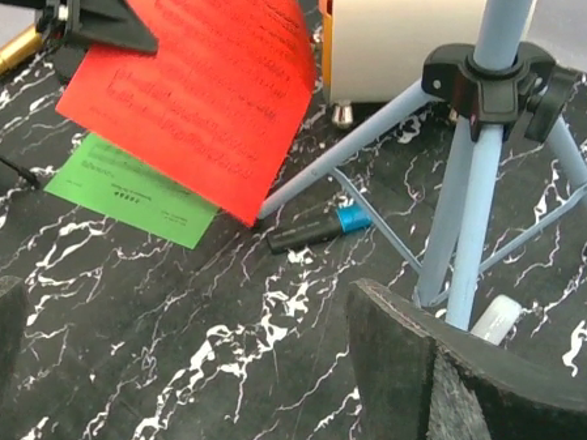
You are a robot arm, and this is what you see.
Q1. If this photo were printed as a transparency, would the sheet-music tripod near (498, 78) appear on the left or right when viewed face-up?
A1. Right.

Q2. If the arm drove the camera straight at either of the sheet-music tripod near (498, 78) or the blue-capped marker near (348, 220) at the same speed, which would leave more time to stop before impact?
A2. The blue-capped marker.

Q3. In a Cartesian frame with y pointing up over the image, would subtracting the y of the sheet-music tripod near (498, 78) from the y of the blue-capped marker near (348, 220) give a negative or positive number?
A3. Negative.

